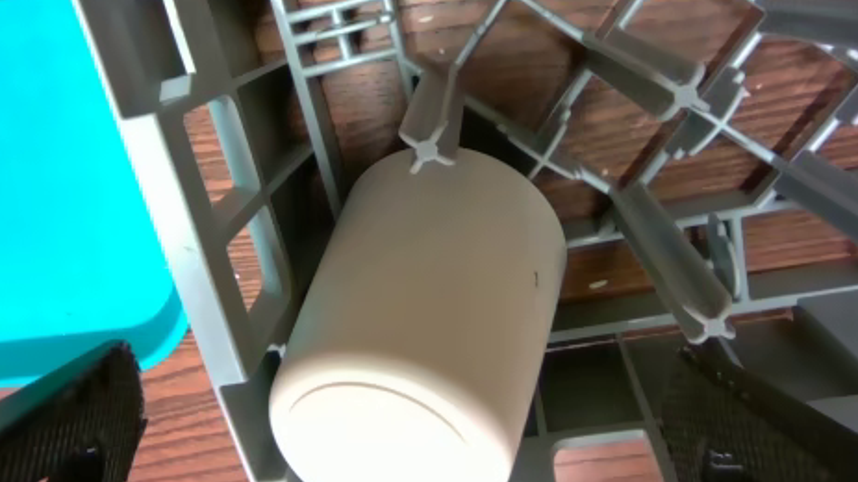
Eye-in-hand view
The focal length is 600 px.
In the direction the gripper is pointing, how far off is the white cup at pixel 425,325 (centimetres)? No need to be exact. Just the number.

3

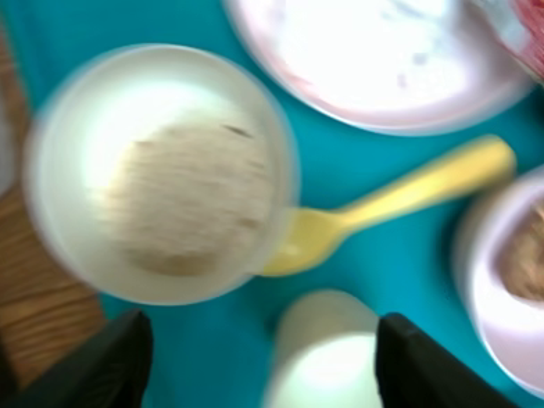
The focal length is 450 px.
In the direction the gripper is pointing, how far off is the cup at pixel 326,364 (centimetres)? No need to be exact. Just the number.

6

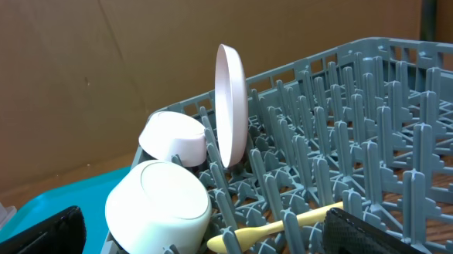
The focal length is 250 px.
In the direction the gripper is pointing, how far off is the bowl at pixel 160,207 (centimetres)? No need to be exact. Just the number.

12

